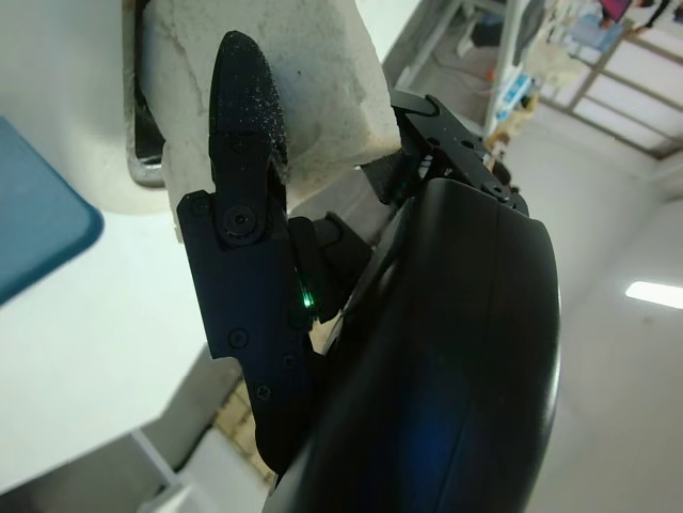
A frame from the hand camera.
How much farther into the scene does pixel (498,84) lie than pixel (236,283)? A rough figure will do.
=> 1.15 m
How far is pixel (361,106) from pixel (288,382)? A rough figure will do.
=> 0.08 m
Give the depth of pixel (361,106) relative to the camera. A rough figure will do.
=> 0.10 m
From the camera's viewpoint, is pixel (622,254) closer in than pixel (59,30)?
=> no
